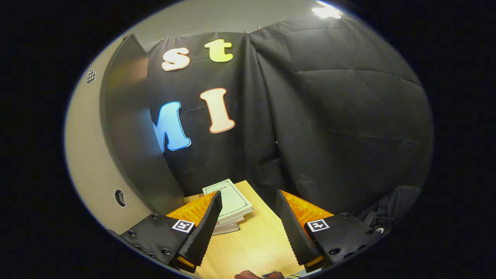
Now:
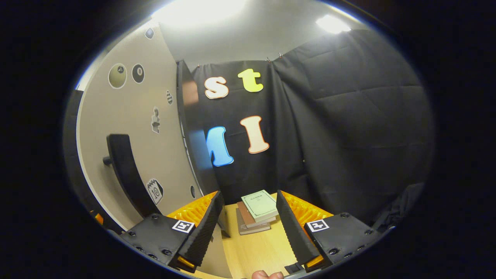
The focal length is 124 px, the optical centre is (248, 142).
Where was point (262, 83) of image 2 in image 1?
[232, 54]
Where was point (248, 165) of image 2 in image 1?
[209, 147]
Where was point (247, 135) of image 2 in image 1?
[208, 111]
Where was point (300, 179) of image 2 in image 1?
[273, 165]
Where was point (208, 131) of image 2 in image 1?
[160, 109]
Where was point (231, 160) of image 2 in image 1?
[189, 142]
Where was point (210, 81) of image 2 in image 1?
[170, 53]
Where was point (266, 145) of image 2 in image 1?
[232, 123]
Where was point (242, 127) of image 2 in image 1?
[202, 101]
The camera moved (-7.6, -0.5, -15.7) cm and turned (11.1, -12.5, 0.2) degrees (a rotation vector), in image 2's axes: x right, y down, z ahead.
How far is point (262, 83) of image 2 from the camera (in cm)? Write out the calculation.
In image 1: (232, 54)
Lens distortion: too large to triangulate
Depth by eye ≈ 98.4 cm
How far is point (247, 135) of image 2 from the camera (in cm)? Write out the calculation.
In image 1: (208, 111)
Lens distortion: too large to triangulate
Depth by eye ≈ 92.4 cm
